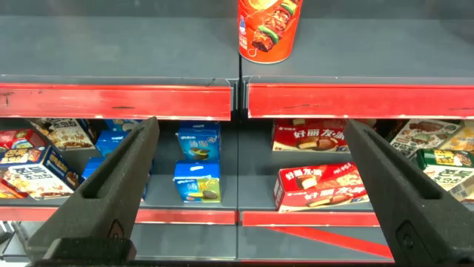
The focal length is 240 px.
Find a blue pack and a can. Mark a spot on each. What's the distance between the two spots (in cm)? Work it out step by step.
Blue pack: pixel (198, 134), depth ≈ 57.2 cm
Can: pixel (269, 17), depth ≈ 24.2 cm
Difference across the image ≈ 17.3 cm
Depth difference = 57.2 - 24.2 = 33.0 cm
Distance = √(difference across the image² + depth difference²) = √(17.3² + 33.0²) = 37.3 cm
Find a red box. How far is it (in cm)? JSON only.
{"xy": [313, 188], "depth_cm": 51.4}
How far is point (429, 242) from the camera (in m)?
0.067
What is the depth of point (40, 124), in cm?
63.7
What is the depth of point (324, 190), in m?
0.518
